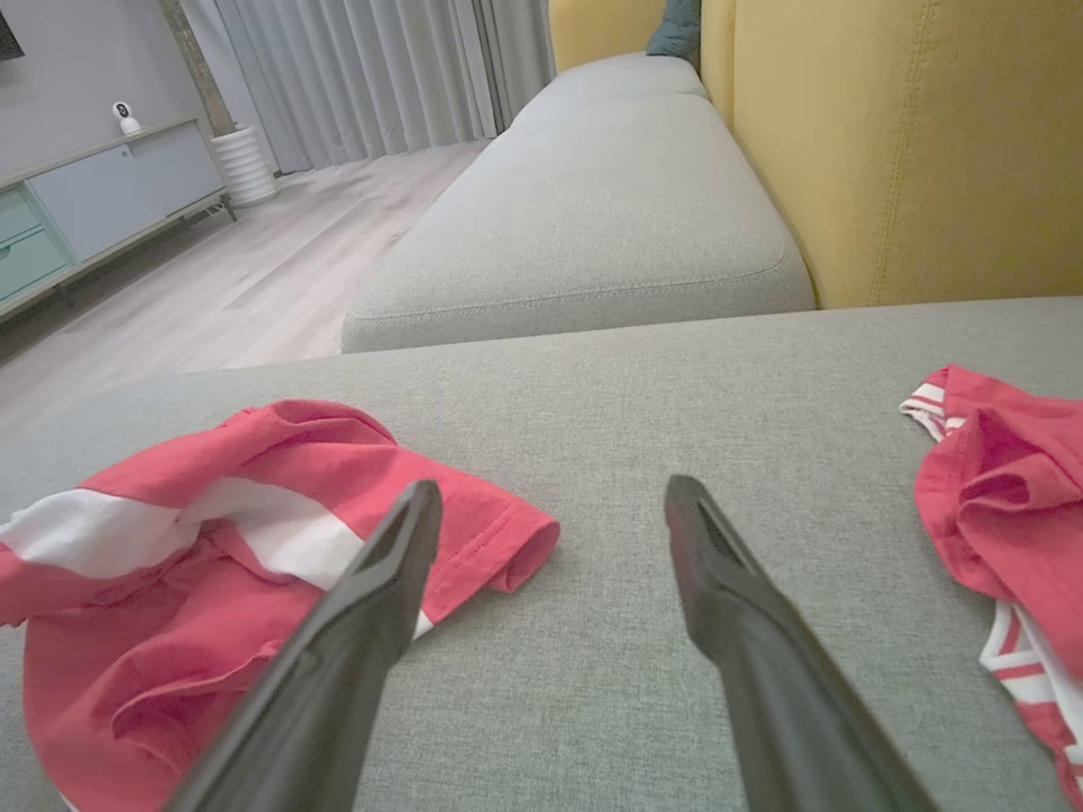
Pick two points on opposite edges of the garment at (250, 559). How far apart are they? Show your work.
Real size ≈ 20.6 cm
Edge pixels: (23, 698), (420, 457)
Apparent size = √((420 - 23)² + (698 - 457)²) = 464 px
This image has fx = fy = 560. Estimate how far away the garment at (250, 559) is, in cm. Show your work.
Distance = focal length × real size / apparent size = 560 × 20.6 / 464 = 24.9 cm
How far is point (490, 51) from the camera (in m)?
3.18
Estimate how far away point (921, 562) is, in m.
0.22
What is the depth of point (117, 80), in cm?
256.9
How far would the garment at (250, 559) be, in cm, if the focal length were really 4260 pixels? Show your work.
Distance = focal length × real size / apparent size = 4260 × 20.6 / 464 = 189.1 cm
